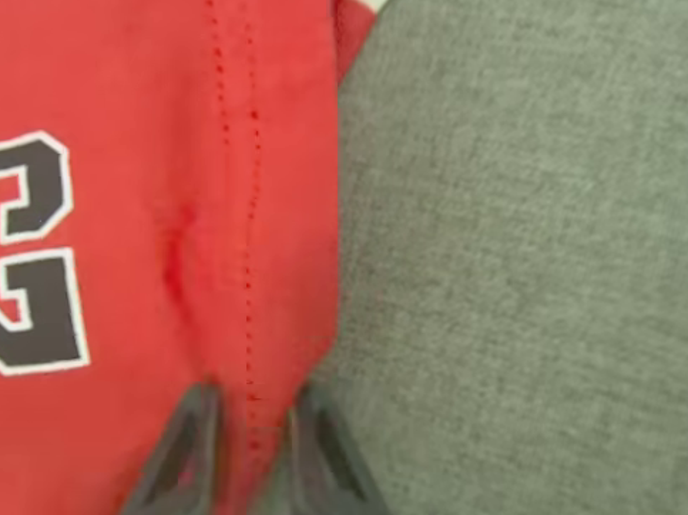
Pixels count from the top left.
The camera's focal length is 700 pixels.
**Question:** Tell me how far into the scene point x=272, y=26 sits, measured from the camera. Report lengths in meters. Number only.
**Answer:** 0.103

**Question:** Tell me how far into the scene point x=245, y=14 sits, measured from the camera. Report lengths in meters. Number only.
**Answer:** 0.103

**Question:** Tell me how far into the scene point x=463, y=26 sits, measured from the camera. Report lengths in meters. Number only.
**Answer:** 0.118

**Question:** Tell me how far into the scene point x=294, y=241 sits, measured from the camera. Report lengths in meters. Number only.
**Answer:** 0.097

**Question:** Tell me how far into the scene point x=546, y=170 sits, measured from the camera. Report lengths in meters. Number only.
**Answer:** 0.107

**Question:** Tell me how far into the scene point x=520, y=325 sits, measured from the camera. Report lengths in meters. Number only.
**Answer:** 0.099

